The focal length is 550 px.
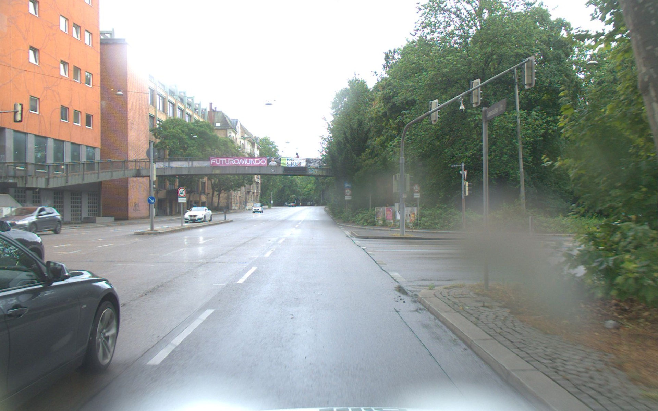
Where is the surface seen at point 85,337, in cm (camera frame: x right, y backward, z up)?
(-210, -466, -109)

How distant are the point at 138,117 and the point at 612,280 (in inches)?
2577

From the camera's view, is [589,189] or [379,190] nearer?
[589,189]

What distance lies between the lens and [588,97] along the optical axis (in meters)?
9.27

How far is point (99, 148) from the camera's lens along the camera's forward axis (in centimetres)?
5681

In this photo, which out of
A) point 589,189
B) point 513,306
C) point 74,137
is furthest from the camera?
point 74,137

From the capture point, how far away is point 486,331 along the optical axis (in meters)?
6.52

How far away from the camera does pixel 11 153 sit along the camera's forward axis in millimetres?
43523

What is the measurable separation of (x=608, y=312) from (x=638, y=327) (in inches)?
35.0

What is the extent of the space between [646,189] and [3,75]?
4678 centimetres

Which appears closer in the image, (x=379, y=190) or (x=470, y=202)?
(x=470, y=202)

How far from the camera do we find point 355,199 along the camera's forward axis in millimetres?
48050

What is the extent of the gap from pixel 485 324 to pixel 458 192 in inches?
1416

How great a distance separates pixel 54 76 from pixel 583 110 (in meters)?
50.2

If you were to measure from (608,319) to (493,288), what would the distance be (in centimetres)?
267

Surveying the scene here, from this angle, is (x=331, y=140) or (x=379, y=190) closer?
(x=379, y=190)

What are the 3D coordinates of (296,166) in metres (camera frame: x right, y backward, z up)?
(-4.12, -60.16, 3.74)

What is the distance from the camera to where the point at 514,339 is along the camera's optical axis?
20.0ft

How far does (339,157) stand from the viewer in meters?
51.9

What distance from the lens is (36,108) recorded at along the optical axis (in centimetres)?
4709

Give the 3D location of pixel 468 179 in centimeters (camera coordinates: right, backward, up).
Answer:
(1037, -4268, 165)

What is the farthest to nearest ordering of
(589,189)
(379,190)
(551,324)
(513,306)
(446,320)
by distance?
(379,190)
(589,189)
(513,306)
(446,320)
(551,324)

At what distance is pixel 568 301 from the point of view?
7935mm
